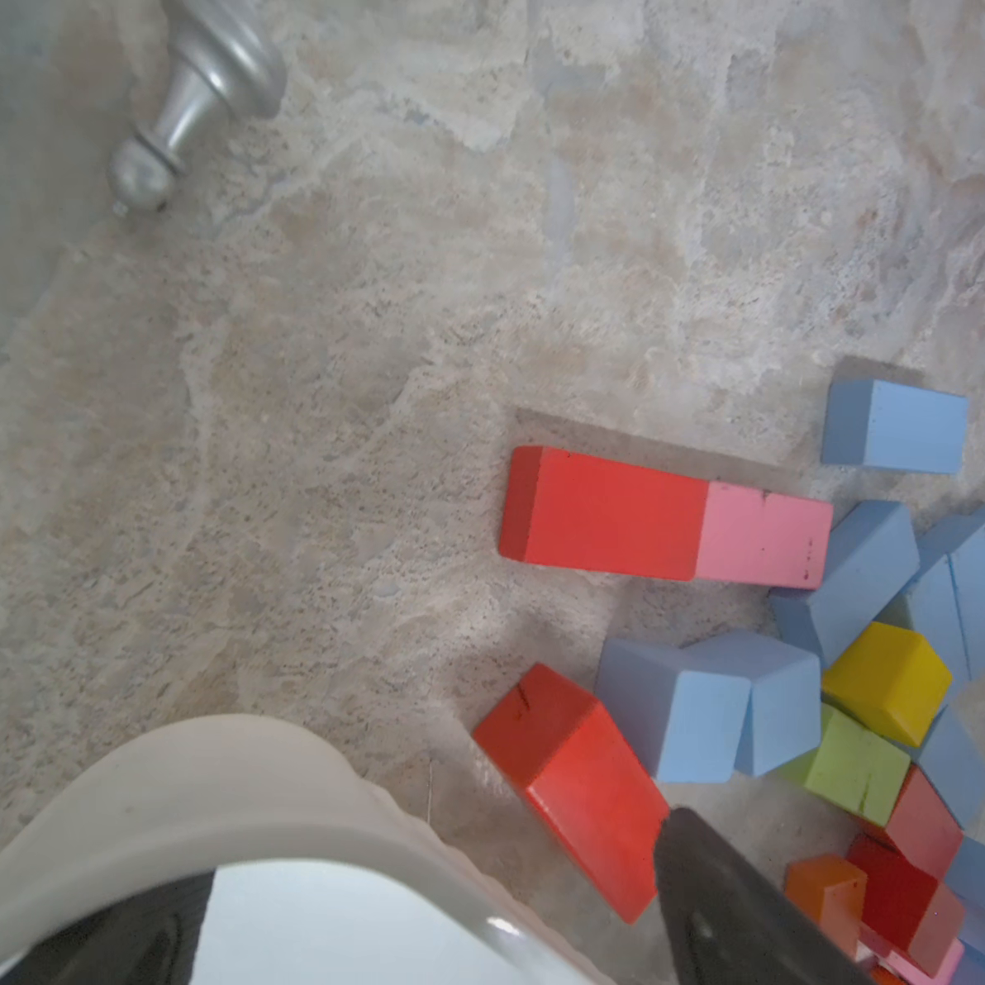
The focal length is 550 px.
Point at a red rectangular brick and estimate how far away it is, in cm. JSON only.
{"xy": [576, 800], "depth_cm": 13.6}
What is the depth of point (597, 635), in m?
0.17
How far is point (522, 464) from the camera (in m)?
0.14
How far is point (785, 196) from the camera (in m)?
0.18
